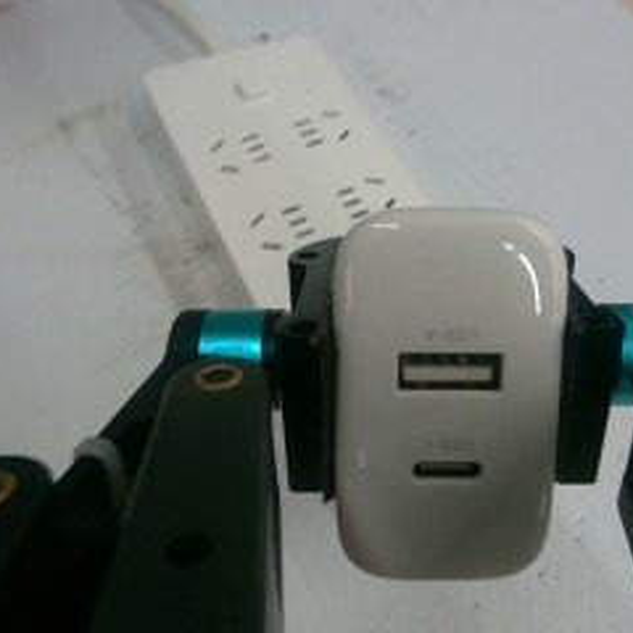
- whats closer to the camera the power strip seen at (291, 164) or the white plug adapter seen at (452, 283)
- The white plug adapter is nearer the lens.
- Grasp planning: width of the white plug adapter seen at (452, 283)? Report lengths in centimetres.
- Close to 3.4 centimetres.
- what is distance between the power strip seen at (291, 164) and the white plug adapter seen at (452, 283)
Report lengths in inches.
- Straight line: 6.9 inches.
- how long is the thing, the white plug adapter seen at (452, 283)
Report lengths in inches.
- Looks like 2.3 inches.
